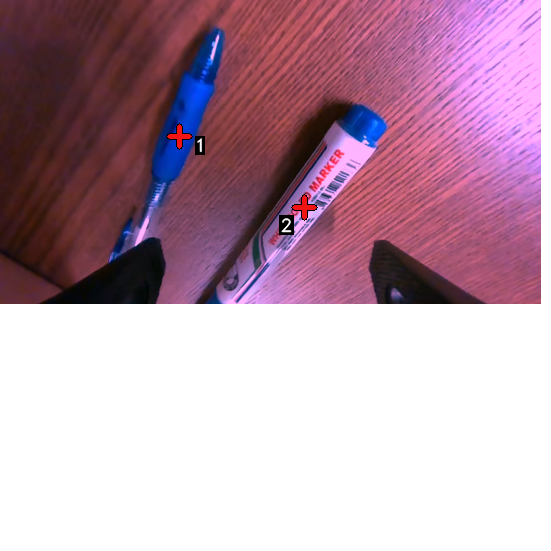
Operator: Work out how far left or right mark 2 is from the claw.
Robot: 1.3 cm to the right
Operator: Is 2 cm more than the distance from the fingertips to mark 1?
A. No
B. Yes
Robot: A
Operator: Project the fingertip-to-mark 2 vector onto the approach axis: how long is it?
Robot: 0.7 cm
